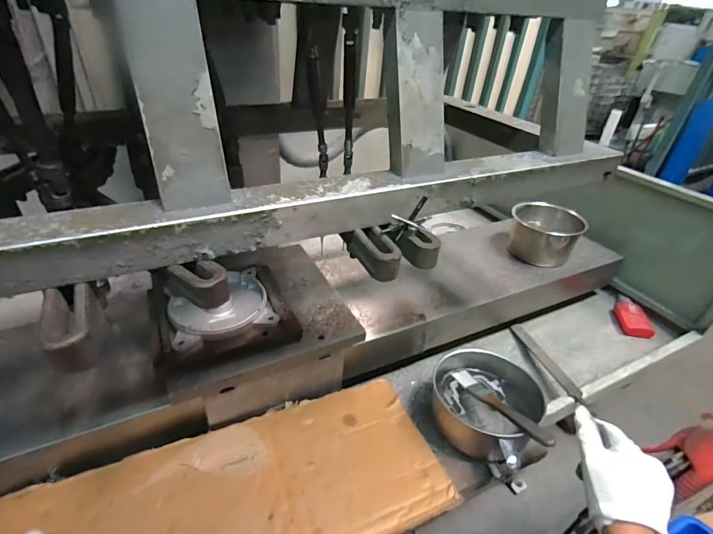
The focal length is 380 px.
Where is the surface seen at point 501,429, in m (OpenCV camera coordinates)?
(0.205, 0.232, 0.544)

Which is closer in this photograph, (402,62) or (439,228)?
(402,62)

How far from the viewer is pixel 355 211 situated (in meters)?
0.380

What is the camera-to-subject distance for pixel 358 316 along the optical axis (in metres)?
0.674

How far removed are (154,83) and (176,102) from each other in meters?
0.019

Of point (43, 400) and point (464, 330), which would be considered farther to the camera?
point (464, 330)

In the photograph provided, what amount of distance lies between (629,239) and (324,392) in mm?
889

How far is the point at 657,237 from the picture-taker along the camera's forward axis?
3.041ft

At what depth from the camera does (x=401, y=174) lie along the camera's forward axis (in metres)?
0.408

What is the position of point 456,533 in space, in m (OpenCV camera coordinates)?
(0.308, 0.828, 1.177)

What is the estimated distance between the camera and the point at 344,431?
1.759 feet

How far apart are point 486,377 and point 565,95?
0.400 m

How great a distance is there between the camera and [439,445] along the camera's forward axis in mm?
541

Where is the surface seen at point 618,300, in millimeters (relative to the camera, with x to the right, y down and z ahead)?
(634, 82, 938)

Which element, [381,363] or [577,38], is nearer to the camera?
[577,38]

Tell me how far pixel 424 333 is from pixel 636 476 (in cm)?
35.5

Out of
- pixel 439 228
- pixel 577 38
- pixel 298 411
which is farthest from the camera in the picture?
pixel 439 228

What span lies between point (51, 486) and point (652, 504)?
26.66 inches

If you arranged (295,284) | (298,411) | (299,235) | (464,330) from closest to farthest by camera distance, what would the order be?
(299,235)
(298,411)
(295,284)
(464,330)

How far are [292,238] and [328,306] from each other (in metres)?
0.277

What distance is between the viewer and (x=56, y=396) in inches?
19.25

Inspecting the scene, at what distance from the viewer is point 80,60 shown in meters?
0.626

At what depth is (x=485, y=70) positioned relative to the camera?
0.715 m
